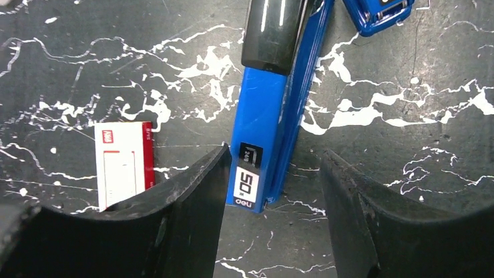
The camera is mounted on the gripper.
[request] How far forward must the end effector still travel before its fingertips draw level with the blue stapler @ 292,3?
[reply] About 3.8 cm
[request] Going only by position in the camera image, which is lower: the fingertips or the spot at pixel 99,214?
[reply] The spot at pixel 99,214
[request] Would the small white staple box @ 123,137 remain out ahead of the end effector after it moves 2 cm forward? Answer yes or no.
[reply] Yes
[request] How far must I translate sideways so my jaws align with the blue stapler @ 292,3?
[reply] 0.9 cm right
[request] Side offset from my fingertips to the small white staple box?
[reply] 10.7 cm left
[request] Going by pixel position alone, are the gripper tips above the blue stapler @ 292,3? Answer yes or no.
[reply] No
